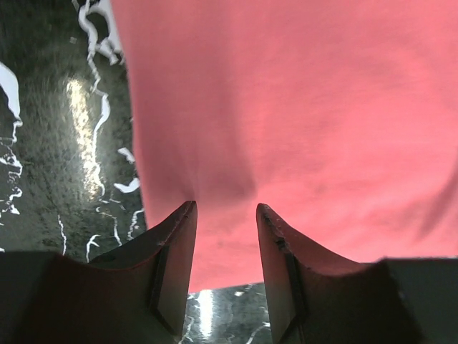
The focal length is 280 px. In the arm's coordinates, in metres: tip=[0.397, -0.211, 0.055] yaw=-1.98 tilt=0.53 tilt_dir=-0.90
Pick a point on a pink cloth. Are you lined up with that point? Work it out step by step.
Pink cloth: at (312, 109)
Where the gripper would land: (218, 194)
Offset right in the image ≈ 0.051 m
Offset up in the image ≈ 0.051 m
Image right, in the arm's axes = (cos(yaw), sin(yaw)) = (cos(-1.98), sin(-1.98)) = (-0.398, -0.917)
Image up, in the arm's axes = (-sin(yaw), cos(yaw)) = (0.917, -0.398)
Move = offset right · image right + offset up · image up = 0.051 · (-0.398, -0.917) + 0.051 · (0.917, -0.398) = (0.026, -0.067) m
New position = tip + move = (0.397, -0.211) + (0.026, -0.067) = (0.423, -0.278) m
Length of the move = √(0.026² + (-0.067)²) = 0.072 m
Lined up (within 0.02 m)? 0.072 ≥ 0.02, so no
